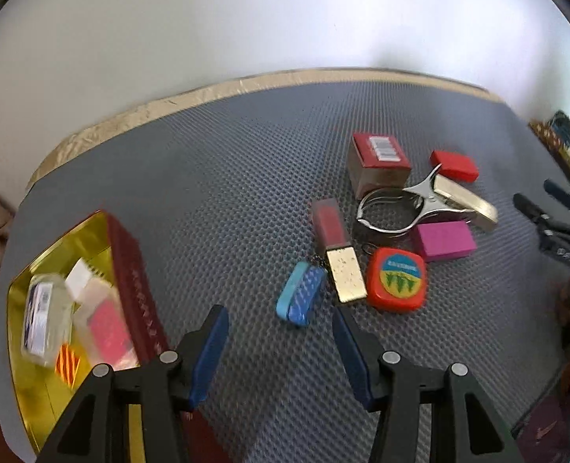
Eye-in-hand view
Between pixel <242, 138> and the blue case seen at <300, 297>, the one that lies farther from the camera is pixel <242, 138>.
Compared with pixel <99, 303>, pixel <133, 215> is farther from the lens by 0.06m.
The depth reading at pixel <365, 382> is 0.06m.
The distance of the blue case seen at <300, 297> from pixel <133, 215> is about 0.18m.
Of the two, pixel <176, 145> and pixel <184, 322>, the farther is pixel <176, 145>.
